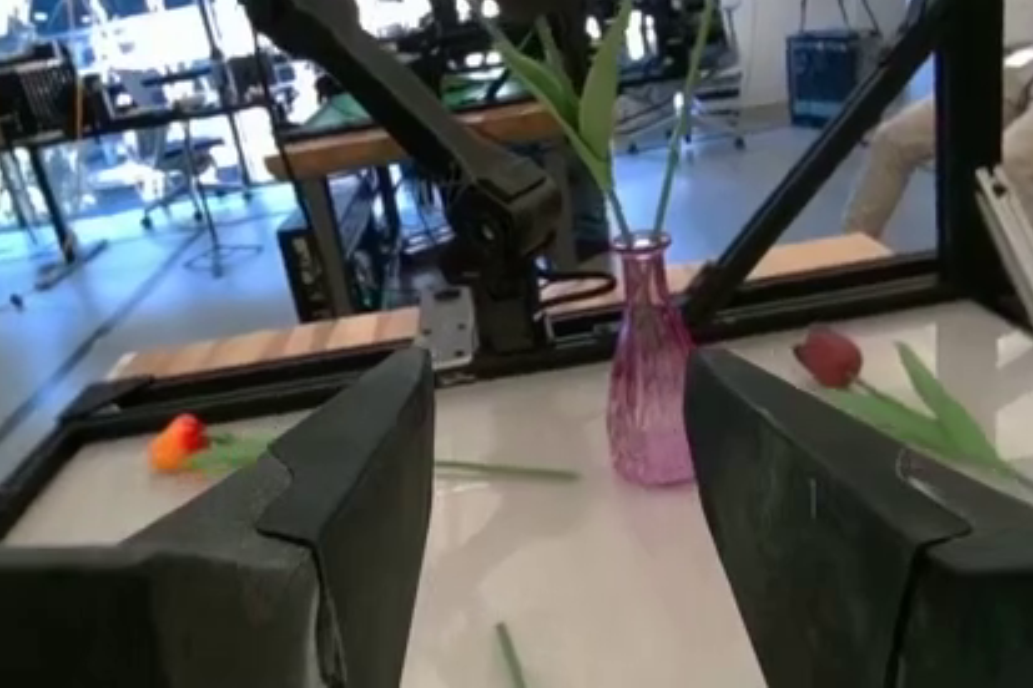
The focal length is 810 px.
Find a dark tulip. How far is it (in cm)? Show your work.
Location: (829, 355)
Endpoints: (808, 334), (854, 379)
Span in pixels = sqrt((854 - 808)**2 + (379 - 334)**2) = 64 px
Physical span ~ 4.0 cm
Depth = focal length * physical span / span in pixels = 810 * 4.0 / 64 = 50.6 cm
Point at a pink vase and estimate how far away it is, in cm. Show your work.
Location: (652, 454)
Endpoints: (649, 235), (649, 484)
Span in pixels = 484 - 235 = 249 px
Physical span ~ 14.8 cm
Depth = focal length * physical span / span in pixels = 810 * 14.8 / 249 = 48.1 cm
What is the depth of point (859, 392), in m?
0.515
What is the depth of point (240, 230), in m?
4.477
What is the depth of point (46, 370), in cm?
308.4
